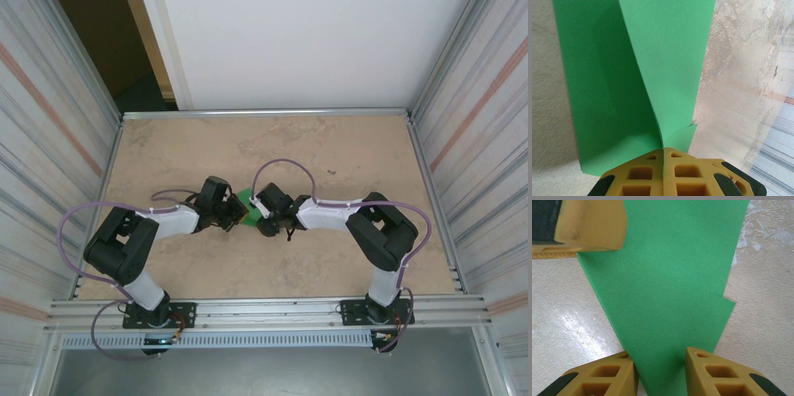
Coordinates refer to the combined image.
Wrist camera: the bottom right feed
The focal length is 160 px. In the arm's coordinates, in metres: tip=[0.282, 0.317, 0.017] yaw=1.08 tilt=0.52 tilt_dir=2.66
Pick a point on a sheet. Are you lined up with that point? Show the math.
Sheet: pixel (671, 289)
Going straight down, the gripper lands at: (663, 355)
Gap right in the picture ≈ 0.005 m
Gap up in the picture ≈ 0.038 m
Picture right, in the arm's axes = (cos(yaw), sin(yaw)) = (cos(1.08), sin(1.08)) = (0.471, 0.882)
Picture up, in the arm's axes = (-sin(yaw), cos(yaw)) = (-0.882, 0.471)
Move = gap right · picture right + gap up · picture up = 0.005 · (0.471, 0.882) + 0.038 · (-0.882, 0.471) = (-0.031, 0.022) m
New position = tip + move = (0.282, 0.317) + (-0.031, 0.022) = (0.251, 0.339) m
Length of the move = √((-0.031)² + 0.022²) = 0.038 m
Lined up (within 0.02 m)? 0.038 ≥ 0.02, so no
